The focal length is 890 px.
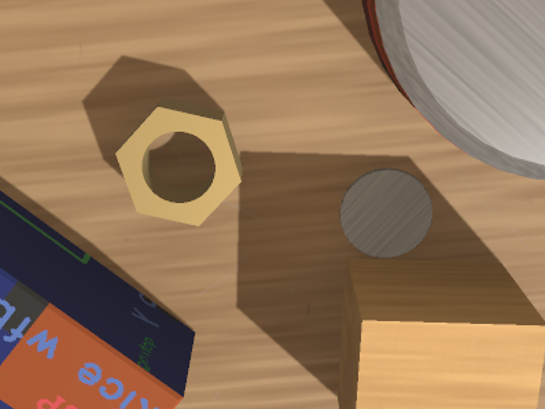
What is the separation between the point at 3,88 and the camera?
0.214m

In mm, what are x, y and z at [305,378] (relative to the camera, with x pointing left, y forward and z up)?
(-9, 236, -46)

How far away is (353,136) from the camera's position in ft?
0.715

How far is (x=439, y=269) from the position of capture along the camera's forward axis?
22.1cm

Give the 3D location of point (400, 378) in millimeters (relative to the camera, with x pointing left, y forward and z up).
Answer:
(-28, 192, -38)

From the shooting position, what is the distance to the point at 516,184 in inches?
8.73

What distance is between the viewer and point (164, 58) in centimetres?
21.2

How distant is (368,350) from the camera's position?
19.1 centimetres

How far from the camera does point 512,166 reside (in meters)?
0.187

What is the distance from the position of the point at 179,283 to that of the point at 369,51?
75 mm

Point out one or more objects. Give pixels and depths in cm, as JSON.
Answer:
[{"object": "coin", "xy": [386, 213], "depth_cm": 22.1}, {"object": "cube", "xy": [438, 372], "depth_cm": 19.2}, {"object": "nut", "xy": [168, 195], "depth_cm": 21.2}, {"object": "can", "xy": [540, 30], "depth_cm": 17.7}]

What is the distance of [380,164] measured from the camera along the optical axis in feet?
0.721
